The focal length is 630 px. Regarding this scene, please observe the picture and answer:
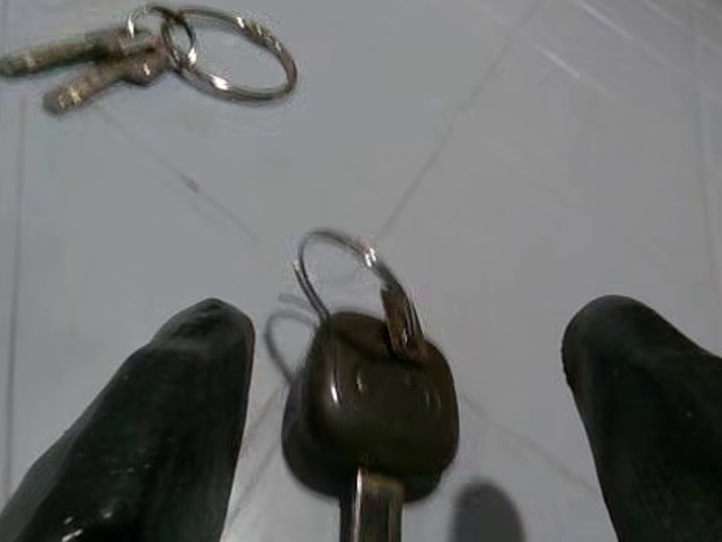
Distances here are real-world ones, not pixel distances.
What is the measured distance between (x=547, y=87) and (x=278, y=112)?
13.7cm

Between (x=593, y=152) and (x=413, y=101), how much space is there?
0.257 ft

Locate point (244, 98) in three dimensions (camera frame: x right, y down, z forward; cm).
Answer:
(-3.2, -4.7, 17.6)

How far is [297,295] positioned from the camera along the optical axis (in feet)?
0.451

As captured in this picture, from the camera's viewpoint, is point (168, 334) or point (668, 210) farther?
point (668, 210)

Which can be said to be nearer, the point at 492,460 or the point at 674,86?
the point at 492,460

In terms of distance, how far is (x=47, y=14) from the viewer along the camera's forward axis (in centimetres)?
16.9

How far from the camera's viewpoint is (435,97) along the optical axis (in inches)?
8.63

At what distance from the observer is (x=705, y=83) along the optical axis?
1.180 ft

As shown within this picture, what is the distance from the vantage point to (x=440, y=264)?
0.529ft

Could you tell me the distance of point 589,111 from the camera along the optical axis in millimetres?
265

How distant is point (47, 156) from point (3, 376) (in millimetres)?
55

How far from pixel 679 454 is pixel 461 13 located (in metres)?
0.253

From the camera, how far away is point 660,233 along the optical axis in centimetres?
21.9

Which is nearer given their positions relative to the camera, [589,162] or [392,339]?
[392,339]

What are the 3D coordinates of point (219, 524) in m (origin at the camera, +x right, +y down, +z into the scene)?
(-0.021, 0.037, 0.091)

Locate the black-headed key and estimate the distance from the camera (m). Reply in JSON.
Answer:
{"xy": [368, 420], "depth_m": 0.112}

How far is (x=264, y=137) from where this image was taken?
168 millimetres
